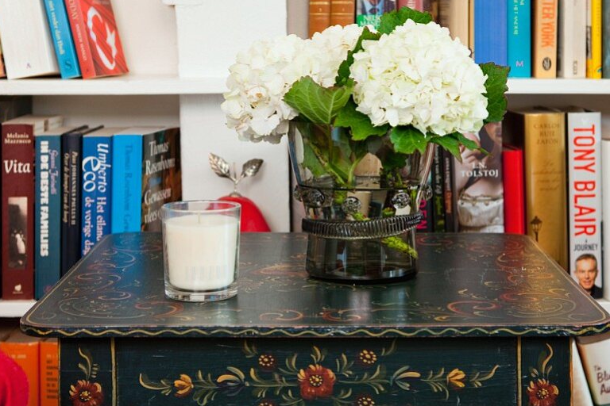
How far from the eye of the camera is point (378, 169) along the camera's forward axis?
41.0 inches

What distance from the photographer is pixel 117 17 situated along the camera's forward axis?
65.7 inches

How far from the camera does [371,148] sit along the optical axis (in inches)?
40.2

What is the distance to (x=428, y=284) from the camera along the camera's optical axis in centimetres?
106

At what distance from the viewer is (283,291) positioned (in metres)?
1.04

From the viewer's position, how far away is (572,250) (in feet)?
4.90

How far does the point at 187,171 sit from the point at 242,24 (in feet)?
0.81

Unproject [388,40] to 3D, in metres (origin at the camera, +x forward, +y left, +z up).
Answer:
(0.96, -0.08, 0.16)

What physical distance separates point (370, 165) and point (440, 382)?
244 mm

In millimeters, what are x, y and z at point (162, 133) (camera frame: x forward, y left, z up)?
(1547, 224, 109)

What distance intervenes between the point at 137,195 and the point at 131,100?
26 cm

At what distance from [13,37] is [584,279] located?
3.07 ft

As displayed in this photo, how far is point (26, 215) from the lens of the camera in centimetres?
149

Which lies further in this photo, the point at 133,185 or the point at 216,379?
the point at 133,185

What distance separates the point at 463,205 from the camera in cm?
150

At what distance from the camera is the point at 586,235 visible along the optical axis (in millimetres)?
1490

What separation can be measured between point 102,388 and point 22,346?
56cm

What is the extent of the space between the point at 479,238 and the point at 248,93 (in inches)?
16.9

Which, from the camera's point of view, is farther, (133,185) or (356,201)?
(133,185)

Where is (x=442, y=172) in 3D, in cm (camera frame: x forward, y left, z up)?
(150, -21, 5)

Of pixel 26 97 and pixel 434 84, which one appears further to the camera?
pixel 26 97
